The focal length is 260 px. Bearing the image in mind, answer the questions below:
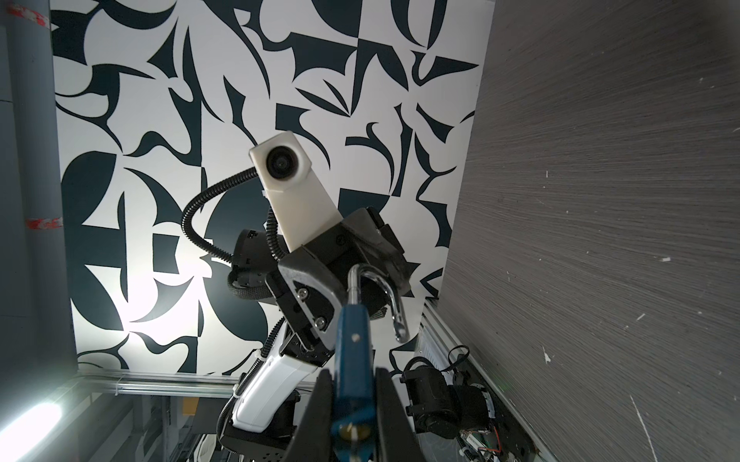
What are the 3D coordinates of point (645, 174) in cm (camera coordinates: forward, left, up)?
(26.8, -30.3, 5.9)

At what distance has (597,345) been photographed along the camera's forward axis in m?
0.29

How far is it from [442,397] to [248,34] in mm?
788

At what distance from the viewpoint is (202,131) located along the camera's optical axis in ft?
2.00

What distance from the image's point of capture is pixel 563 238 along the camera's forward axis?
350mm

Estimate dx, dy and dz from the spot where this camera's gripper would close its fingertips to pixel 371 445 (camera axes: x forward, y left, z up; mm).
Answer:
(-33, -5, 3)

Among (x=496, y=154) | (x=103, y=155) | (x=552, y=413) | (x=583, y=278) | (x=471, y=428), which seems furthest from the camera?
(x=103, y=155)

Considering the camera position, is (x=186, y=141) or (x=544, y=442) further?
(x=186, y=141)

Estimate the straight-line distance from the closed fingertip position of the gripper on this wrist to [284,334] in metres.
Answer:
0.24

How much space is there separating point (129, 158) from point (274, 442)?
648 mm

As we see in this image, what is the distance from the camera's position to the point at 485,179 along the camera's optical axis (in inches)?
21.10

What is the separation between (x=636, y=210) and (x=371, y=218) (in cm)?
29.0

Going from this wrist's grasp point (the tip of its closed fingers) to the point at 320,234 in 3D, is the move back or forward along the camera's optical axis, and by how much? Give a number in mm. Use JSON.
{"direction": "forward", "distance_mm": 88}

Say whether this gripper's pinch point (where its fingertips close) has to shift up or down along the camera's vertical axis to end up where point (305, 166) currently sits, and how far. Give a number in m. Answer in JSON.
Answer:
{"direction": "up", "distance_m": 0.096}

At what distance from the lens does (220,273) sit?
2.217 feet

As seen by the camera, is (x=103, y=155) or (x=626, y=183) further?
(x=103, y=155)

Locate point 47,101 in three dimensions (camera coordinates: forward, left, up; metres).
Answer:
(0.565, 0.667, 0.276)

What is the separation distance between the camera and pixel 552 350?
34.9 centimetres

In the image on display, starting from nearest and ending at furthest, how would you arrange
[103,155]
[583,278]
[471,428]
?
[583,278]
[471,428]
[103,155]

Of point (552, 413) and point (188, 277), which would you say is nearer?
point (552, 413)

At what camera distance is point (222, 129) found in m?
0.61

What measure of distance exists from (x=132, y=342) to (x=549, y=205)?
0.97 m

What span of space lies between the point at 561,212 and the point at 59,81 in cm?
98.9

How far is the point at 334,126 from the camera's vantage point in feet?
2.11

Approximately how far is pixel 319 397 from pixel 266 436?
416 mm

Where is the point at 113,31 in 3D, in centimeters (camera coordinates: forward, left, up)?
(55.6, 51.4, 41.0)

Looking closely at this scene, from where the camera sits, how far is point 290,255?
168mm
